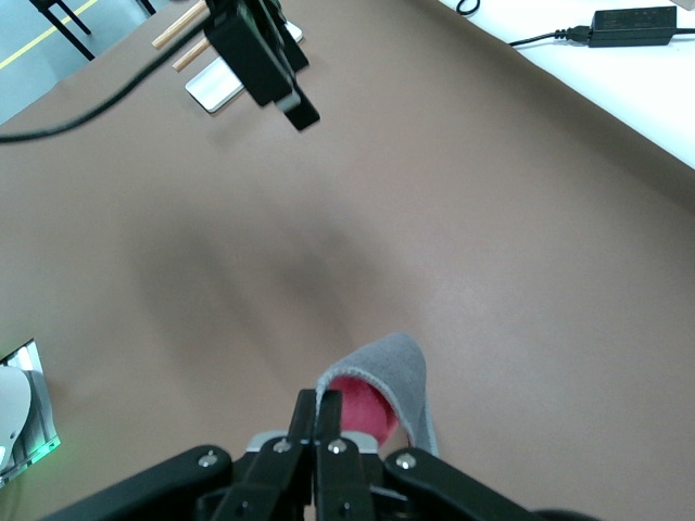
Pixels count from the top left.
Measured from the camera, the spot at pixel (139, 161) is 80.6 centimeters away.
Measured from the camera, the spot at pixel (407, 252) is 59.3 centimeters away.
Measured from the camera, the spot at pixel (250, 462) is 11.7 centimeters away.
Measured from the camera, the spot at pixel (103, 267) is 72.1 centimeters away.
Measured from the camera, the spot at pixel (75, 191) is 81.7 centimeters away.
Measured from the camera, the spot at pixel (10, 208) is 84.6 centimeters away.
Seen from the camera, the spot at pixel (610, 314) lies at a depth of 49.8 centimeters.
